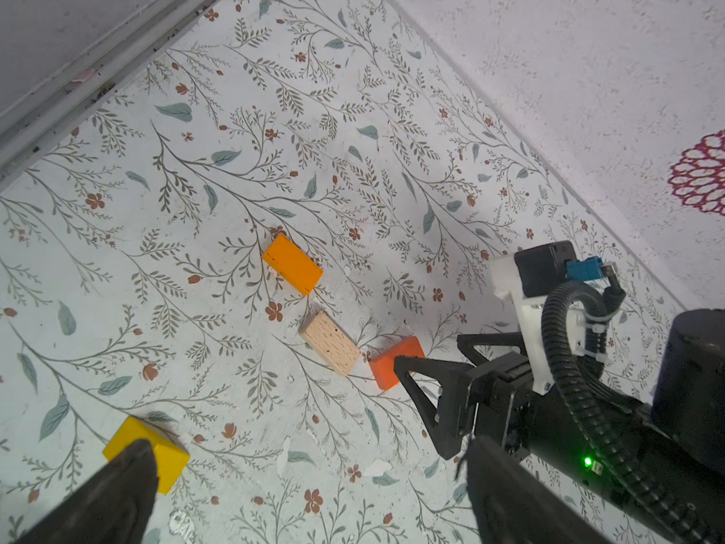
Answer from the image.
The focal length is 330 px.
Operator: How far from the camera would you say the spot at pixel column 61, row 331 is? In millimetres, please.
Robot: 225
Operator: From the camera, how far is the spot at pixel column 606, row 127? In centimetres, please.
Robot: 57.4
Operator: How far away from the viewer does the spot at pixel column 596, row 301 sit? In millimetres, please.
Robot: 221
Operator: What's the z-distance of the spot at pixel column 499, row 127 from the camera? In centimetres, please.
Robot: 56.5
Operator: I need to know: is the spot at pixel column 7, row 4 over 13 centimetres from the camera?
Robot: Yes
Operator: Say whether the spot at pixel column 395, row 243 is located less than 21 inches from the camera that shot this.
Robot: Yes
